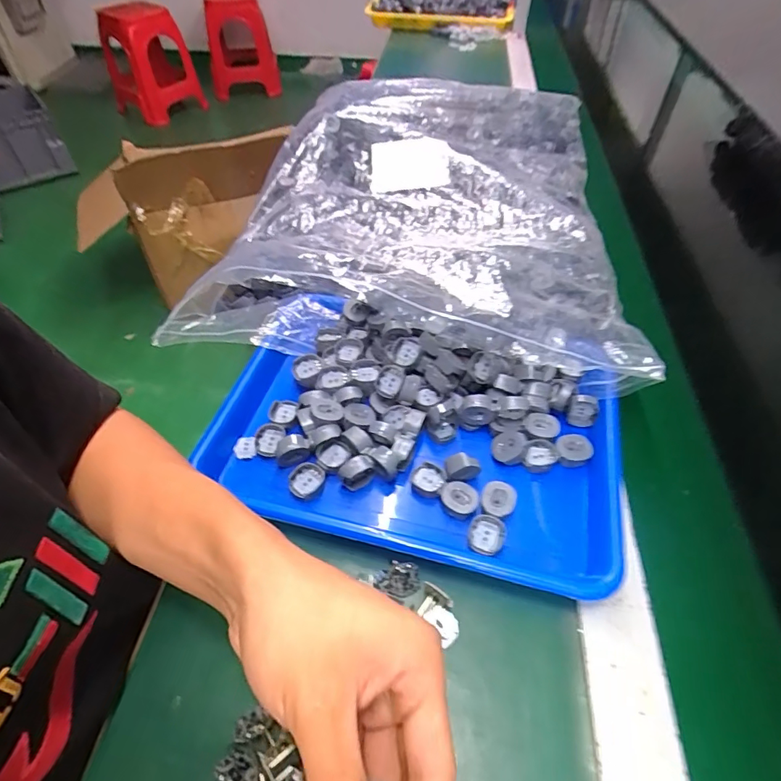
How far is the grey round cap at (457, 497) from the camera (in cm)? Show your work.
Edge pixels: (439, 499), (479, 499)
Real size ≈ 3.1 cm
Size in the image = 479 − 439 = 40 px
Focal length ≈ 480 px
Depth = focal length × real size / size in the image = 480 × 3.1 / 40 = 37.2 cm
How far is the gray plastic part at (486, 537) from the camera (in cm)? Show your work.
Edge pixels: (486, 514), (486, 556)
Real size ≈ 3.2 cm
Size in the image = 556 − 514 = 42 px
Depth = focal length × real size / size in the image = 480 × 3.2 / 42 = 36.6 cm
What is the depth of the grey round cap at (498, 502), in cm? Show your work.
Edge pixels: (498, 480), (498, 518)
Real size ≈ 2.9 cm
Size in the image = 518 − 480 = 38 px
Depth = focal length × real size / size in the image = 480 × 2.9 / 38 = 36.6 cm
